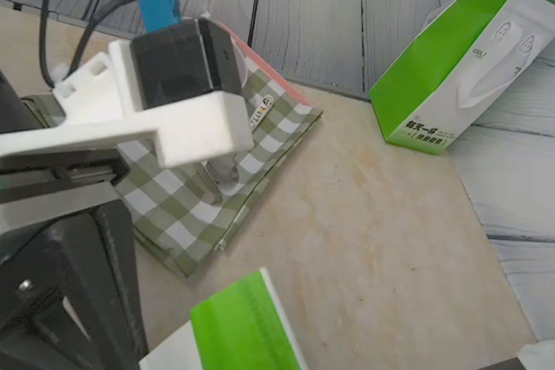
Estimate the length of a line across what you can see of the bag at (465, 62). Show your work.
True size: about 13.3 cm
Endpoints: (426, 25), (498, 94)
Size in the image = sqrt((498 - 426)^2 + (94 - 25)^2) = 100 px
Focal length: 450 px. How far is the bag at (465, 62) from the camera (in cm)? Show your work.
Distance from the camera = focal length * true size / size in the image = 450 * 13.3 / 100 = 59.9 cm
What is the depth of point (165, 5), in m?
0.165
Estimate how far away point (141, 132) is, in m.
0.159
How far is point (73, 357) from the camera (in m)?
0.181
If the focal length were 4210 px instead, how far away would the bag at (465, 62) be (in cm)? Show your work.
Distance from the camera = focal length * true size / size in the image = 4210 * 13.3 / 100 = 559.9 cm
